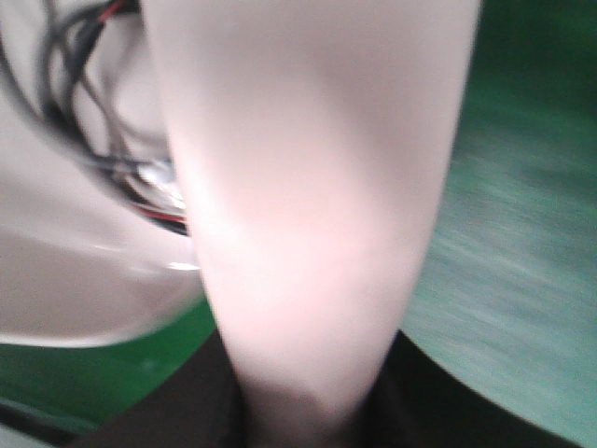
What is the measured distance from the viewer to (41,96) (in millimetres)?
188

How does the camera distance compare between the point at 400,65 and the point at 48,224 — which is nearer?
the point at 400,65

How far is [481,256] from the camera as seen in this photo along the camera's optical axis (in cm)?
15.0

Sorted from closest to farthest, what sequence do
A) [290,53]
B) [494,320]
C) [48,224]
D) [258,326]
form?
[290,53], [258,326], [494,320], [48,224]

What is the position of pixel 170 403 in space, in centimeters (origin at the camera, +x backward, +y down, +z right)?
(-7.3, 3.1, -2.0)

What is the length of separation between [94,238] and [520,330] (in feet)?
0.58

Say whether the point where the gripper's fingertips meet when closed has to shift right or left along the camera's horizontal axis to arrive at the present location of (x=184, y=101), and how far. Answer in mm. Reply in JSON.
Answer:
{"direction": "left", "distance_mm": 17}

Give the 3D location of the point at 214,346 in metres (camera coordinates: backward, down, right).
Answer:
(-0.091, 0.027, -0.017)

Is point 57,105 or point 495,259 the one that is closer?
point 495,259

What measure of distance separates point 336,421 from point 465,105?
9.6cm

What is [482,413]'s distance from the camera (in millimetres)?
68

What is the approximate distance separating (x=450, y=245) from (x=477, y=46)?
2.42 inches

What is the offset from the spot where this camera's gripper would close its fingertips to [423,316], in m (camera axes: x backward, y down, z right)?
(-0.045, 0.009, 0.044)

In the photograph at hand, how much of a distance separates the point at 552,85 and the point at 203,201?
0.10 metres

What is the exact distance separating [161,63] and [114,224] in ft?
0.49

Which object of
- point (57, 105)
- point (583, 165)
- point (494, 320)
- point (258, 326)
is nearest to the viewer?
point (258, 326)

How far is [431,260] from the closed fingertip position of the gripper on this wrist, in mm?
57

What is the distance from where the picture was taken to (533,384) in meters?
0.17

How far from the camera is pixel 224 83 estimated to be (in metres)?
0.07

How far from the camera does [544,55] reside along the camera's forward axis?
12.1 centimetres

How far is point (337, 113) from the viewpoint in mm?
66

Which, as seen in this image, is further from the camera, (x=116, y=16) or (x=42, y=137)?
(x=42, y=137)

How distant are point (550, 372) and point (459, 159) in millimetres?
86

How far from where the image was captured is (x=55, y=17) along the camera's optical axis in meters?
0.17

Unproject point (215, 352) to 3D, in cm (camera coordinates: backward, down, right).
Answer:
(-8.9, 2.8, -1.6)

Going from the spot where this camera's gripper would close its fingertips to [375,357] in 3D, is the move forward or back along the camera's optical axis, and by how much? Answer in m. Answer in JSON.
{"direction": "back", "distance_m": 0.033}

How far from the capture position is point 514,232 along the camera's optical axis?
0.472 ft
